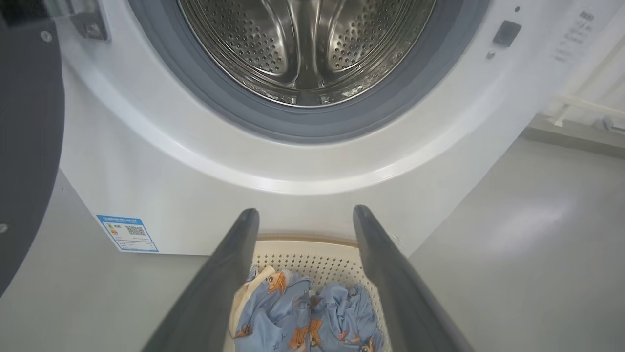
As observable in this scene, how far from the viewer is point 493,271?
2.034ft

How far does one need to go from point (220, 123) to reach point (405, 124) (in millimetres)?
237

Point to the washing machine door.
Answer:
(29, 122)

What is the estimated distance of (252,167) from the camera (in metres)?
0.344

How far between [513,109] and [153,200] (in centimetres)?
50.3

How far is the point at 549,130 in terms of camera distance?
127.9cm

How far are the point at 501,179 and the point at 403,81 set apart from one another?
941mm

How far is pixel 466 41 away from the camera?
250mm

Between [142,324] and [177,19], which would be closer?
[177,19]

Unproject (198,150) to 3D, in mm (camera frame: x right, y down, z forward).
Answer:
(-152, -50, 315)

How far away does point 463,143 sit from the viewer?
32.1 cm

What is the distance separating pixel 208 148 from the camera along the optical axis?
1.034ft

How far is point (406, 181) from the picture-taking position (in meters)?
0.364

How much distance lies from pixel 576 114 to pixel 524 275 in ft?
4.360

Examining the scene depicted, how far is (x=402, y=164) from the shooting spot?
0.349 meters

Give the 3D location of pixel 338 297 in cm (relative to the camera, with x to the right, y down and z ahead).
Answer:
(4.0, 17.7, 39.2)

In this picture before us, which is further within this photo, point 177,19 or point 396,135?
point 396,135
